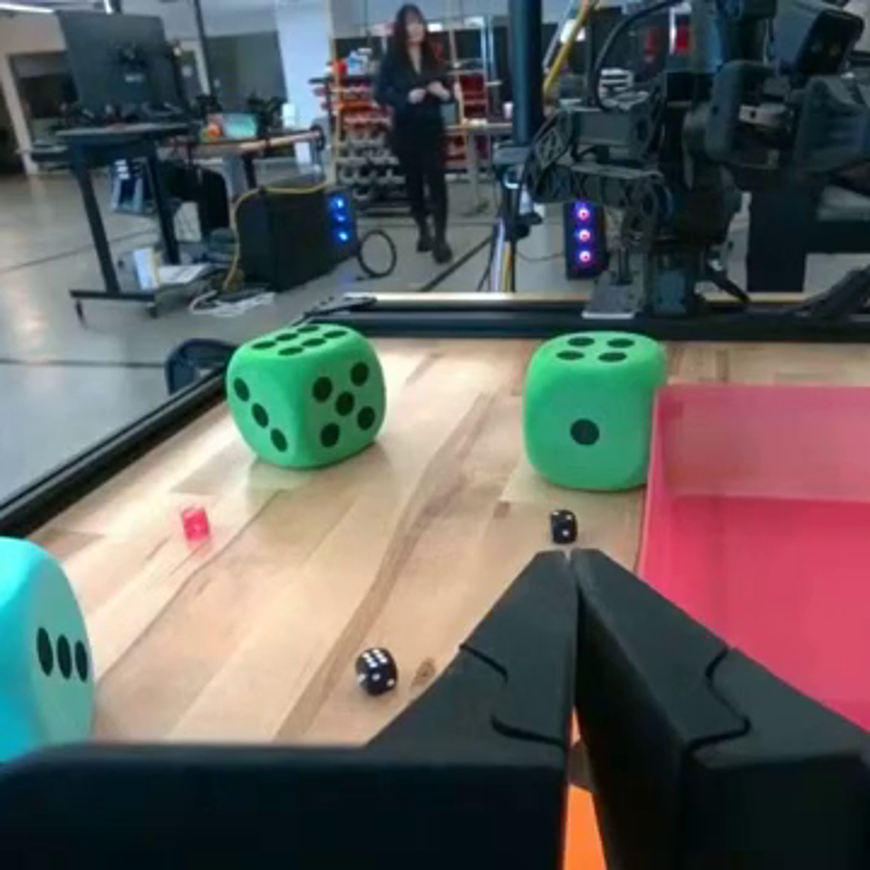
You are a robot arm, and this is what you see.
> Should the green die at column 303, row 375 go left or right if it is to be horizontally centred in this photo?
right
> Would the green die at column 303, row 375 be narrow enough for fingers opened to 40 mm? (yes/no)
no
